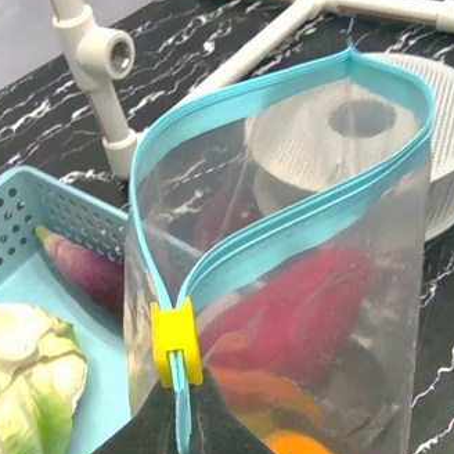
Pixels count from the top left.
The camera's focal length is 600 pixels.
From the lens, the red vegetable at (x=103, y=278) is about 47.8 cm away.
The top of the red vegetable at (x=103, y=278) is 4.3 cm above the table.
